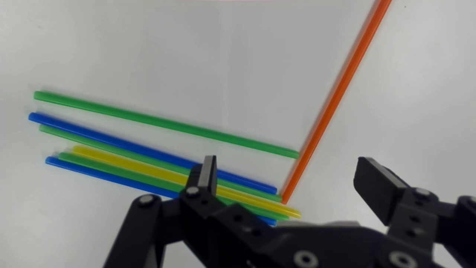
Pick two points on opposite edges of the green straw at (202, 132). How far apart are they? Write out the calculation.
Actual span ≈ 26.2 cm
Opposite edges: (34, 93), (298, 154)
Span in pixels = √((298 - 34)² + (154 - 93)²) = 271 px
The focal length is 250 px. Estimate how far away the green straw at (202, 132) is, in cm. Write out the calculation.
Depth = focal length · actual span / span in pixels = 250 · 26.2 / 271 = 24.2 cm
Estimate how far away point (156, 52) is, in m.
0.227
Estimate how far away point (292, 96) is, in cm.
25.0
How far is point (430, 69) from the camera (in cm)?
24.5
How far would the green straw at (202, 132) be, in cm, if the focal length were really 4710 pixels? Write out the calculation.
Depth = focal length · actual span / span in pixels = 4710 · 26.2 / 271 = 455.4 cm
